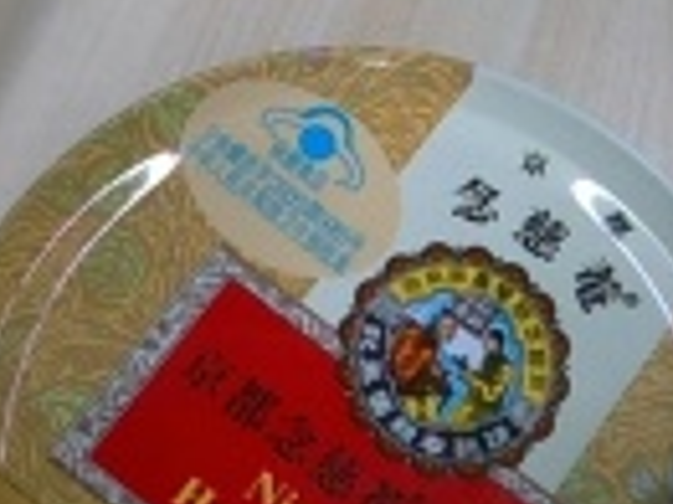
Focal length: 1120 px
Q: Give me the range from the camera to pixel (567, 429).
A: Roughly 0.084 meters.
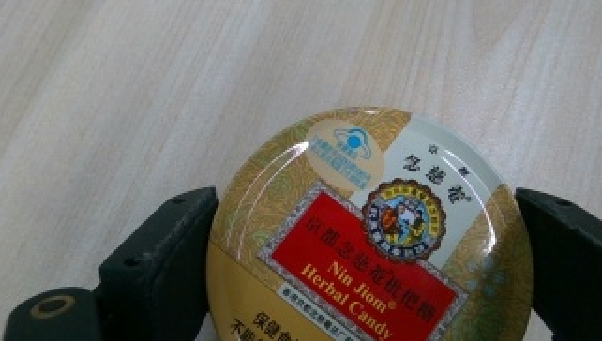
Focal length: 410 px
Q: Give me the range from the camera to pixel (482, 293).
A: Roughly 0.072 meters.
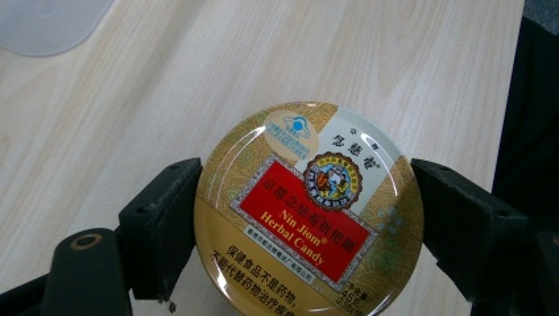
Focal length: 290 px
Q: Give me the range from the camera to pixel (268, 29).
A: Roughly 0.163 meters.
